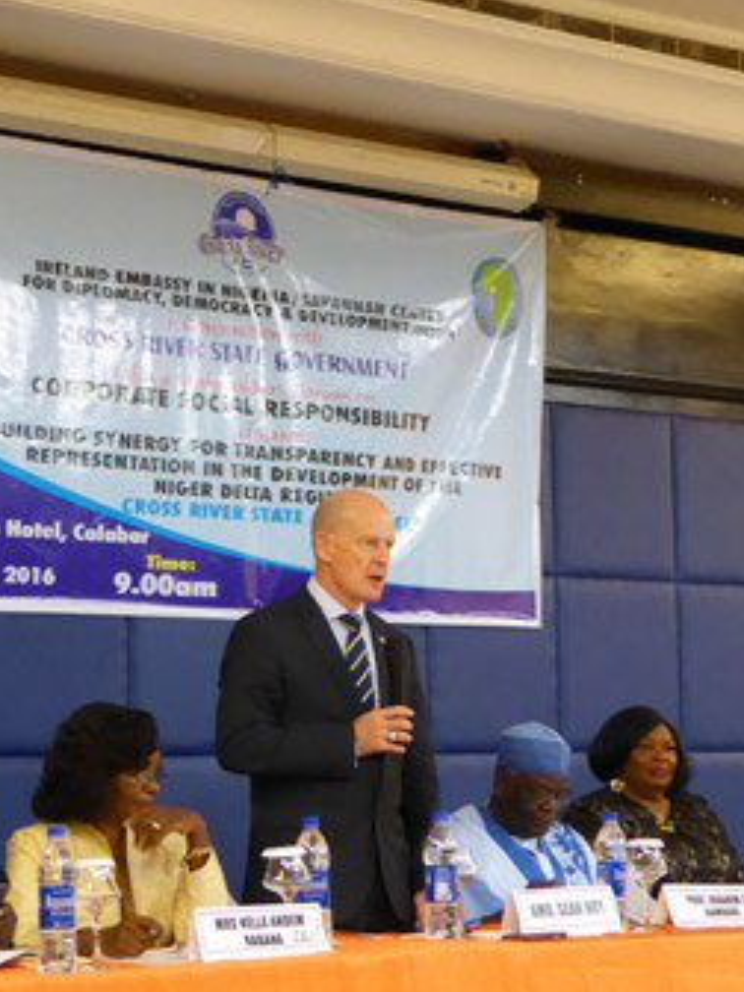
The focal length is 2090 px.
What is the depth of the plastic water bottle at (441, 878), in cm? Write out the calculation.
Opposite edges: (440, 818), (443, 938)
Physical span: about 17.6 cm
Span in pixels = sqrt((443 - 440)^2 + (938 - 818)^2) = 120 px
Depth = focal length * physical span / span in pixels = 2090 * 17.6 / 120 = 306.5 cm
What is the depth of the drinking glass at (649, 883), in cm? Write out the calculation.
Opposite edges: (646, 838), (646, 925)
Physical span: about 15.4 cm
Span in pixels = 925 - 838 = 87 px
Depth = focal length * physical span / span in pixels = 2090 * 15.4 / 87 = 370.0 cm
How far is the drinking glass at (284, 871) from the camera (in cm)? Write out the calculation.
Opposite edges: (284, 846), (284, 903)
Physical span: about 8.1 cm
Span in pixels = 903 - 846 = 57 px
Depth = focal length * physical span / span in pixels = 2090 * 8.1 / 57 = 297.0 cm
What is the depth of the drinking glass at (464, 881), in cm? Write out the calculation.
Opposite edges: (460, 847), (466, 932)
Physical span: about 13.1 cm
Span in pixels = sqrt((466 - 460)^2 + (932 - 847)^2) = 85 px
Depth = focal length * physical span / span in pixels = 2090 * 13.1 / 85 = 322.1 cm
